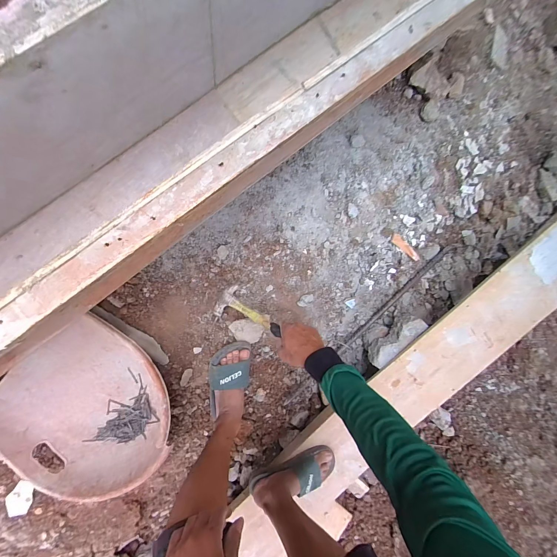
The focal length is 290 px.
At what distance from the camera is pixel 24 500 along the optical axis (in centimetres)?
73.1

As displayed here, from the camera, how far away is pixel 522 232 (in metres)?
1.06

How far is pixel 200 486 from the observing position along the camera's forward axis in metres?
0.54

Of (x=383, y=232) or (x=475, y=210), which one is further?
(x=475, y=210)

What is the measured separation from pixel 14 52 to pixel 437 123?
3.342ft

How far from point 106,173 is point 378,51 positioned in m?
0.57

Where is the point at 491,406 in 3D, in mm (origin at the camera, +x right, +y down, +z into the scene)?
(742, 446, 994)

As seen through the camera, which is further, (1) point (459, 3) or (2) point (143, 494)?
(2) point (143, 494)

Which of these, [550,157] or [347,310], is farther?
[550,157]

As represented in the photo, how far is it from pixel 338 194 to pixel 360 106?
0.25 meters

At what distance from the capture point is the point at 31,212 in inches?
22.89

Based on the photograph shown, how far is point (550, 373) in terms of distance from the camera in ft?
3.34

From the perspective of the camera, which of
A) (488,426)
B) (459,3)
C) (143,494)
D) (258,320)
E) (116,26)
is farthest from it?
(488,426)

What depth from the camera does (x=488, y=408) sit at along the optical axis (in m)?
0.99

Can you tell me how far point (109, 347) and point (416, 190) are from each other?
100.7 centimetres

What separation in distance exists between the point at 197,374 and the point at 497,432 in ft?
3.36

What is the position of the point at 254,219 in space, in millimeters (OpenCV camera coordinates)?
(-62, -157, 756)

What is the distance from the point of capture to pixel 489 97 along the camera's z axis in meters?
0.94

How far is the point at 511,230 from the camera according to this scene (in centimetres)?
106.5

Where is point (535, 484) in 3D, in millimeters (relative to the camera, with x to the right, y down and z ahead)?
(807, 647, 895)

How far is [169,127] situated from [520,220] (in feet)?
4.03

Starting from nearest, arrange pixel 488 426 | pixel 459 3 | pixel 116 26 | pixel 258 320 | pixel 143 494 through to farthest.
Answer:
pixel 116 26 → pixel 459 3 → pixel 258 320 → pixel 143 494 → pixel 488 426

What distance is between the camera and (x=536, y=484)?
89.5 cm
